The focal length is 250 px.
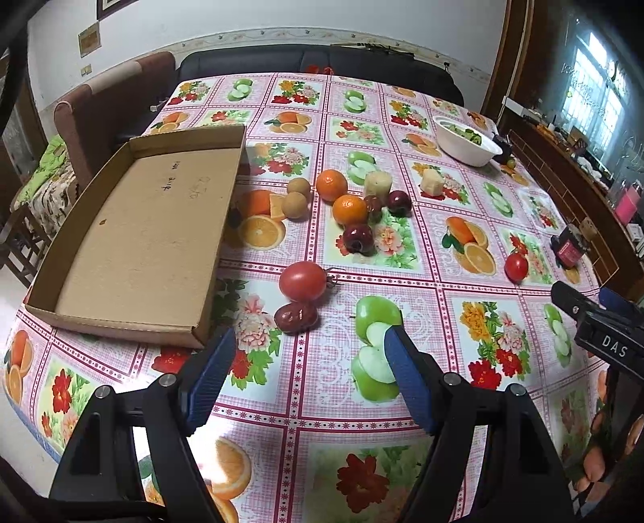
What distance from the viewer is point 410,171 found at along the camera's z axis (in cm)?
33.0

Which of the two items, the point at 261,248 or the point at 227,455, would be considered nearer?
the point at 227,455

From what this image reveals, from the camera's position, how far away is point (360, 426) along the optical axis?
13.7 centimetres

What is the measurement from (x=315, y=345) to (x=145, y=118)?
5.178 feet

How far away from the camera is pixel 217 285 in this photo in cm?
20.0

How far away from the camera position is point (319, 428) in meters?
0.136

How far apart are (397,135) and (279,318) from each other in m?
0.410

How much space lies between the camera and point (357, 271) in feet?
0.720

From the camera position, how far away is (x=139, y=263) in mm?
199

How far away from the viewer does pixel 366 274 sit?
0.218m

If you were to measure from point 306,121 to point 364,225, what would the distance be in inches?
11.35

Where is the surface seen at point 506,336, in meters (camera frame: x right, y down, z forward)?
(0.192, 0.071, 0.179)

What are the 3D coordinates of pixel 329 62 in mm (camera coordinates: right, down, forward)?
(115, -1156, 1076)

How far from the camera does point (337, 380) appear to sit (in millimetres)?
159

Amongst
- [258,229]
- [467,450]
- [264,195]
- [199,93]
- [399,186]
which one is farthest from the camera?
[199,93]

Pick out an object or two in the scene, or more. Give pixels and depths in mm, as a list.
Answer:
- dark red date-like fruit [295,317]: 171 mm
- red tomato [302,280]: 177 mm

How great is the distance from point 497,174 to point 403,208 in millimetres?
319

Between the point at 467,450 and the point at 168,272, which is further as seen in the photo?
the point at 168,272
